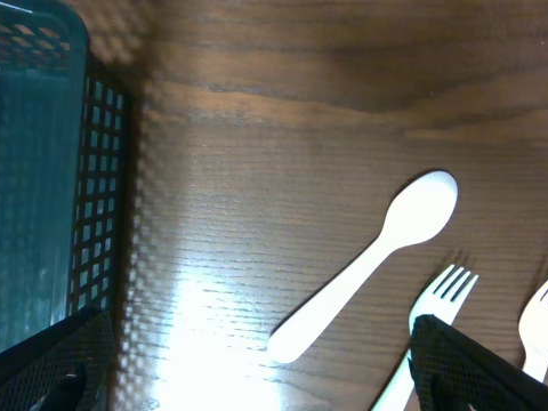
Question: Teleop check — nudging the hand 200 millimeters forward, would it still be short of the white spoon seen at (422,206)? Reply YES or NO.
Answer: NO

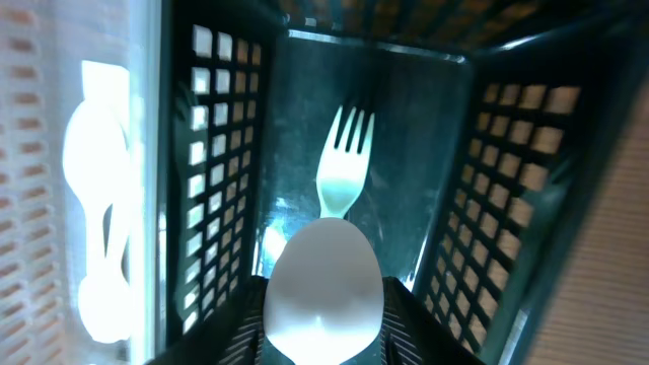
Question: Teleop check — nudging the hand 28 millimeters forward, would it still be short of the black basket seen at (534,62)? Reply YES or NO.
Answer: YES

